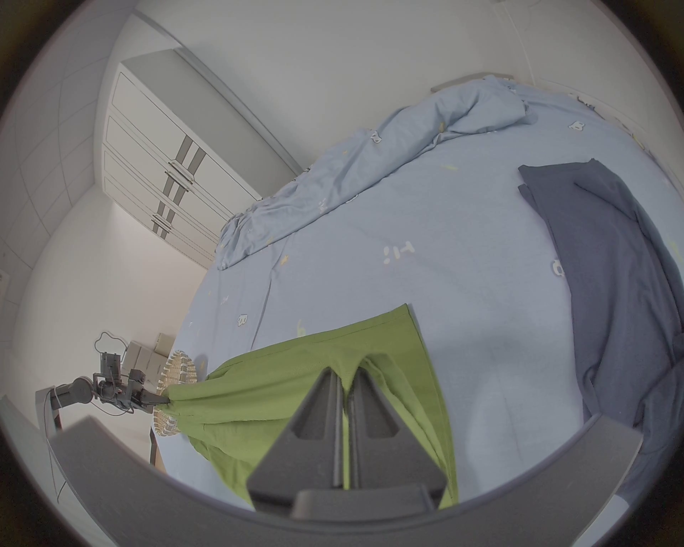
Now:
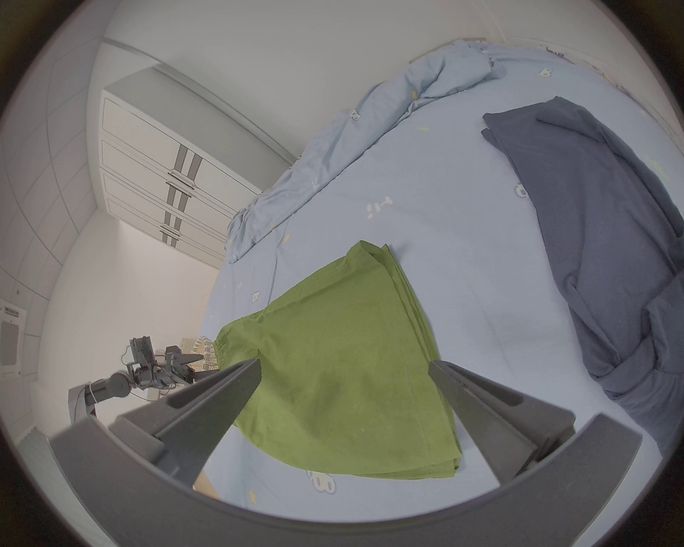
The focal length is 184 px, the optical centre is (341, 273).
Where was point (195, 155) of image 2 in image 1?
[199, 149]
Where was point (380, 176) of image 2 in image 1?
[400, 213]
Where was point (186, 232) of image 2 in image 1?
[178, 226]
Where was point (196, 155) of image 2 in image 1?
[200, 149]
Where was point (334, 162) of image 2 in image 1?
[346, 185]
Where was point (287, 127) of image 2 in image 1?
[298, 135]
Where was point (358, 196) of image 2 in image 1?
[372, 232]
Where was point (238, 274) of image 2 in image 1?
[225, 285]
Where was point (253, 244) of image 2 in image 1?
[246, 255]
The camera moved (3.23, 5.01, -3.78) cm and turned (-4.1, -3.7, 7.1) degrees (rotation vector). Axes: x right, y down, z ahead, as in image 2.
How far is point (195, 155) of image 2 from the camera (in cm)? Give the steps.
Same point in image 1: (199, 149)
Lens distortion: too large to triangulate
Depth by eye ≈ 84.9 cm
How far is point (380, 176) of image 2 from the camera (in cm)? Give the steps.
Same point in image 1: (400, 213)
Lens distortion: too large to triangulate
Depth by eye ≈ 33.5 cm
